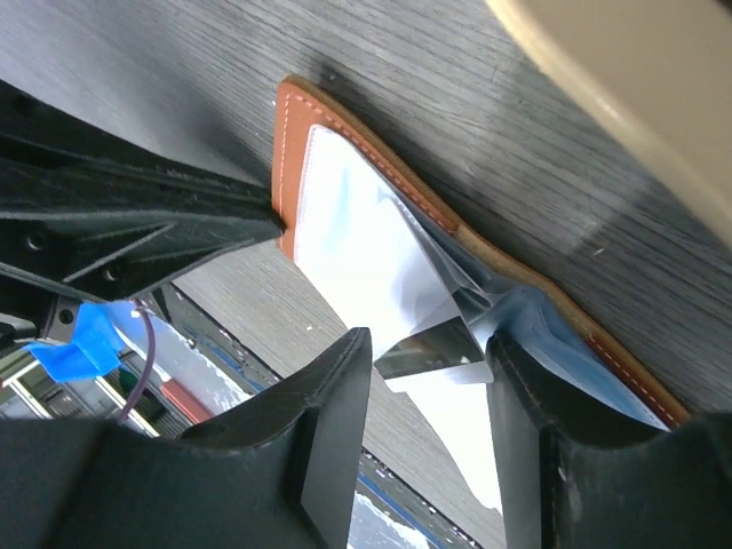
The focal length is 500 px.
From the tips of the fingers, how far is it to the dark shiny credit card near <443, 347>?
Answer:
0.8 cm
